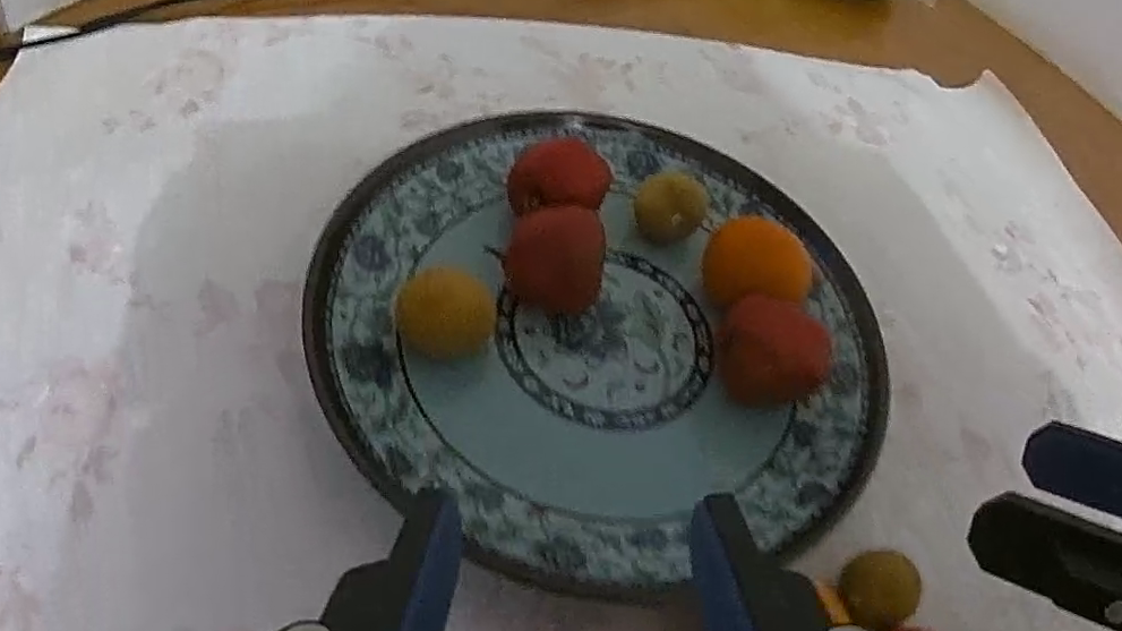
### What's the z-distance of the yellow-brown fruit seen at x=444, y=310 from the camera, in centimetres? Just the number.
18

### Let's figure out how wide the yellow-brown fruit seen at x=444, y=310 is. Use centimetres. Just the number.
3

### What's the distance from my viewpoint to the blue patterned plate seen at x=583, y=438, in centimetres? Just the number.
19

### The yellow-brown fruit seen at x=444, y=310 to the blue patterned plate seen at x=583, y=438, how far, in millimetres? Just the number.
51

